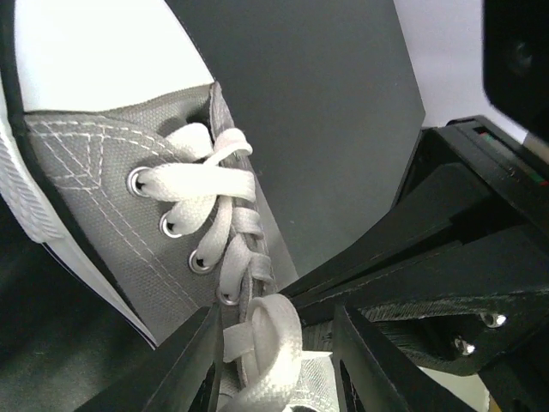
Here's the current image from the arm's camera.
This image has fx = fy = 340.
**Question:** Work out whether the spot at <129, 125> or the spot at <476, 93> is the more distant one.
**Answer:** The spot at <476, 93>

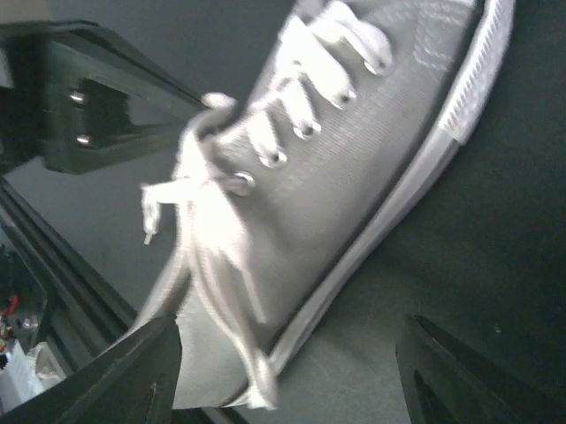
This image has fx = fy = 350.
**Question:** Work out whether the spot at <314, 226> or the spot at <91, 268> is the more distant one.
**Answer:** The spot at <91, 268>

